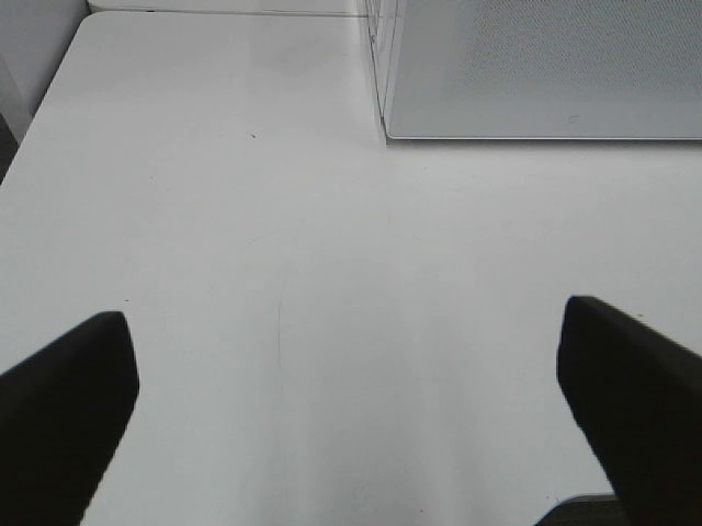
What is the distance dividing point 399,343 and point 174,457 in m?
0.171

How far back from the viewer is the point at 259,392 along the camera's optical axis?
0.378 m

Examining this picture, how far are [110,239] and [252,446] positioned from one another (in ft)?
0.712

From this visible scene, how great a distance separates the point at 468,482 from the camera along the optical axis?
1.140 ft

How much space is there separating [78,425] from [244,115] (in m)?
0.497

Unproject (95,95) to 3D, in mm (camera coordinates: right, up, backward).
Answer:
(-265, 150, -573)

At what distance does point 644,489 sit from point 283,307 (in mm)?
343

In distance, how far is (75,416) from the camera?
0.320 ft

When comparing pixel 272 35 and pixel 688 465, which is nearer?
pixel 688 465

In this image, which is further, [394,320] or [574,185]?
[574,185]

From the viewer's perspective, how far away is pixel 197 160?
52.0 cm

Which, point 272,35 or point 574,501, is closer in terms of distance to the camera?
point 574,501

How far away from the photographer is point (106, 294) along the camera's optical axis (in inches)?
16.61

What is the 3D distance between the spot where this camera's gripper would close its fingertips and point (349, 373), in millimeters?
277

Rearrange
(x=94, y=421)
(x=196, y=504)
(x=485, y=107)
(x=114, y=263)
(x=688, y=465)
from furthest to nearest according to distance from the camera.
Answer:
(x=485, y=107) → (x=114, y=263) → (x=196, y=504) → (x=94, y=421) → (x=688, y=465)

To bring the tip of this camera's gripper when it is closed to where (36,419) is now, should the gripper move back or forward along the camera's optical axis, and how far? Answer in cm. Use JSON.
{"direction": "back", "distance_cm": 3.4}

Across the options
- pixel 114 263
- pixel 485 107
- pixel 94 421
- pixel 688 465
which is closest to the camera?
pixel 688 465

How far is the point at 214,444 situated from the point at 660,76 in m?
0.489

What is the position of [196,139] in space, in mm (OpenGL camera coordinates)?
(-151, 98, -538)

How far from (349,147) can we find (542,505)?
13.73 inches

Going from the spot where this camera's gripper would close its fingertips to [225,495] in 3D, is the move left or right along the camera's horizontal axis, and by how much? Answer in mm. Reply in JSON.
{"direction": "left", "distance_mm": 76}

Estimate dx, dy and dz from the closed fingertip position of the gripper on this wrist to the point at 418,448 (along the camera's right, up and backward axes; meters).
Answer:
(0.046, -0.107, -0.238)

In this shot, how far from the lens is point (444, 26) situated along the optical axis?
45.2 centimetres

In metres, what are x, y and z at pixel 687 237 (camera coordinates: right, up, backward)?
(0.301, 0.001, -0.487)

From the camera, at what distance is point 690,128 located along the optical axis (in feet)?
1.803

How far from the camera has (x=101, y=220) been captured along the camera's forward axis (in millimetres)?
468

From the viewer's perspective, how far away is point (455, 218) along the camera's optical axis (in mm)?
489
